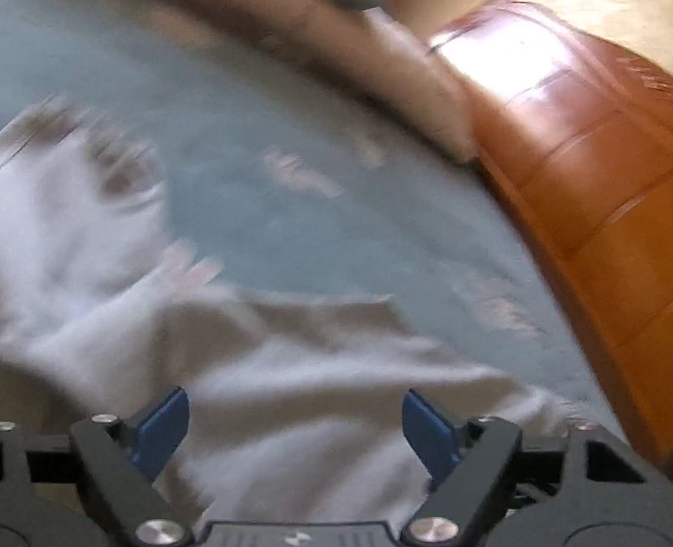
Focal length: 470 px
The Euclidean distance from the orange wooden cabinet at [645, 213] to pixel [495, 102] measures 24.7 in.
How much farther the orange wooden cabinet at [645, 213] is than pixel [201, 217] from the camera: 19.3 in.
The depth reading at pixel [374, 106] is 42.1 in.
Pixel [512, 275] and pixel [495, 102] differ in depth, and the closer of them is pixel [512, 275].
